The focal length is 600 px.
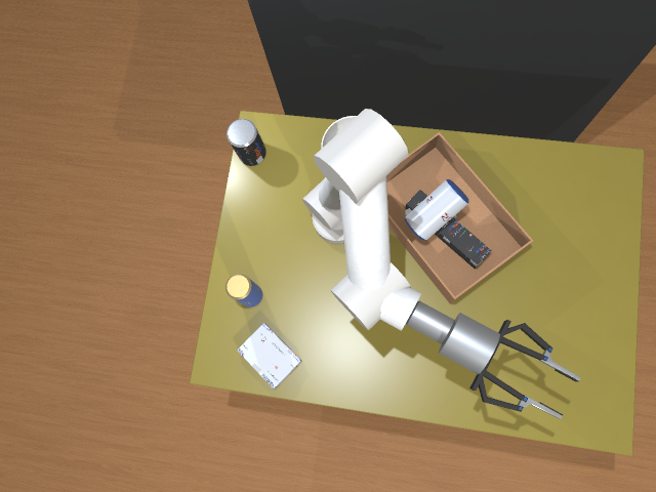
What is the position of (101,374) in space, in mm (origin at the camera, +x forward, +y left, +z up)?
(2107, 810, -461)

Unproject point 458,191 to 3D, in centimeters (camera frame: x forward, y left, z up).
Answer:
(119.5, -26.0, 10.9)

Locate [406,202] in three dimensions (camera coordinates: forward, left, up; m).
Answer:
(1.330, -0.174, 0.097)

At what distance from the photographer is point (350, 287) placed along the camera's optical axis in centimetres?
88.4

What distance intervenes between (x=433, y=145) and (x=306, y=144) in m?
0.287

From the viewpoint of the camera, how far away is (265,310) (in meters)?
1.303

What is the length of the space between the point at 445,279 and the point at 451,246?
7.1 cm

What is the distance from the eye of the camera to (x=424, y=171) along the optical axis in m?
1.342

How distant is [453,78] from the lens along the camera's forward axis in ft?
5.315

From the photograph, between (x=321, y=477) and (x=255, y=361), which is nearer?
(x=255, y=361)

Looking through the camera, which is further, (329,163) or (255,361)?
(255,361)

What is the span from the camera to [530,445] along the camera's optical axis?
195.5cm

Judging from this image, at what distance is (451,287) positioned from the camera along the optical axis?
1281 mm

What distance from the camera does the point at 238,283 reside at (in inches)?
46.57

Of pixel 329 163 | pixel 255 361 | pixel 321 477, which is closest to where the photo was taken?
pixel 329 163

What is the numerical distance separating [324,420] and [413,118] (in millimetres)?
1042

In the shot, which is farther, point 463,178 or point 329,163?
point 463,178

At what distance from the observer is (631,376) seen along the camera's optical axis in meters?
1.220

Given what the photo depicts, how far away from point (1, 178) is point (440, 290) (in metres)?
1.876

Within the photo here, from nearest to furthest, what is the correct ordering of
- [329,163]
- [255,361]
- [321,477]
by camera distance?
[329,163] → [255,361] → [321,477]

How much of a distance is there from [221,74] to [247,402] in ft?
4.124

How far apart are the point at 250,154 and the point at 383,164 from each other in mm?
613

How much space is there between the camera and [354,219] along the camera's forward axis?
0.807 meters
